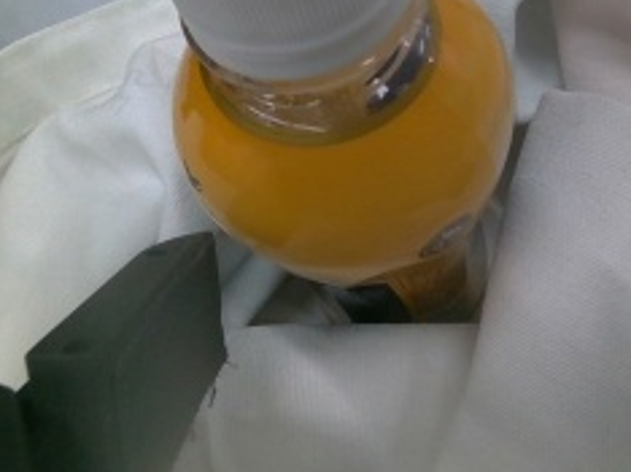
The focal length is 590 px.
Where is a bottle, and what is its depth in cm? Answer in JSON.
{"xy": [343, 101], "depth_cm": 7.7}
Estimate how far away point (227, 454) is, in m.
0.121
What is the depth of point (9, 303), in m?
0.157
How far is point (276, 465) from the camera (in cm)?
12.2
